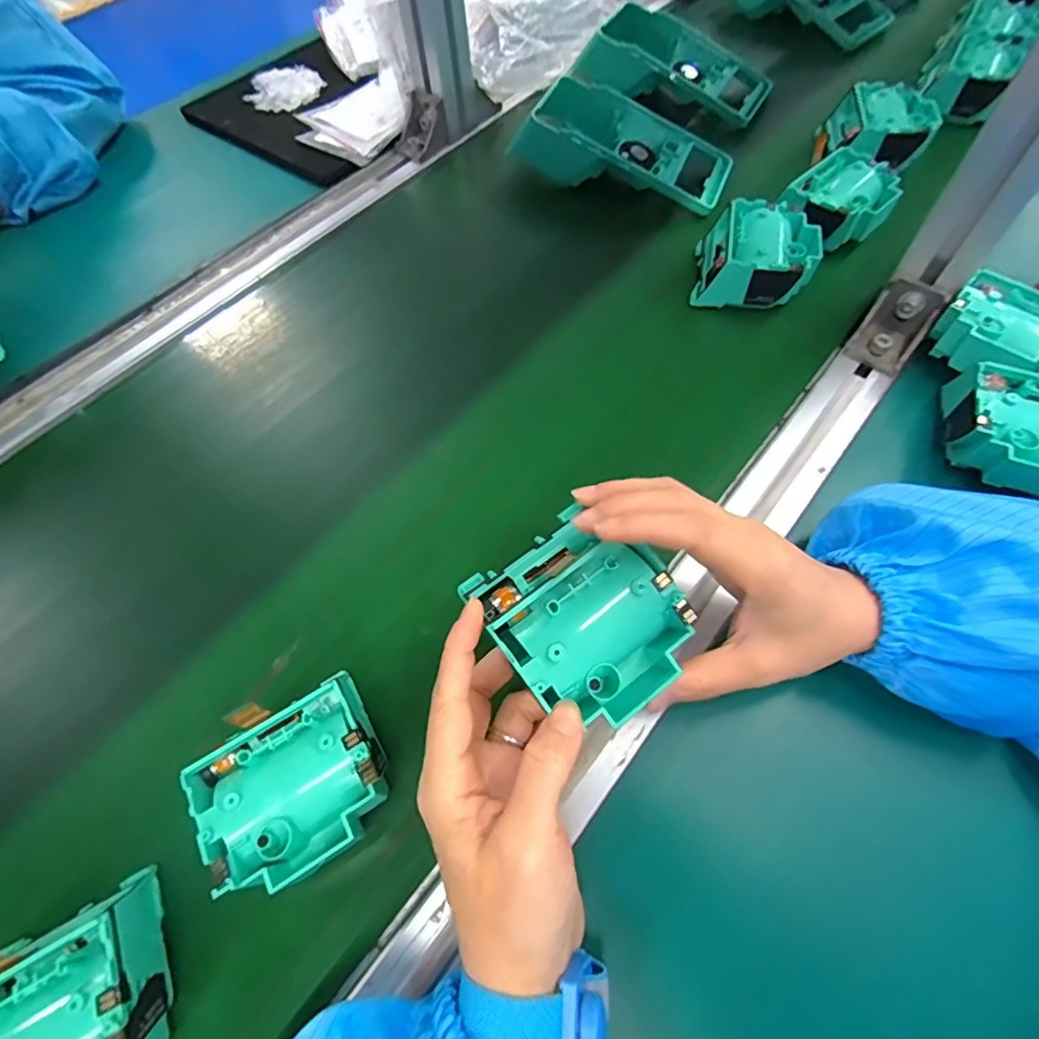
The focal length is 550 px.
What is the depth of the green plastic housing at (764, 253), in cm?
40.9
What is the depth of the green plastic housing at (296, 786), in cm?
25.4
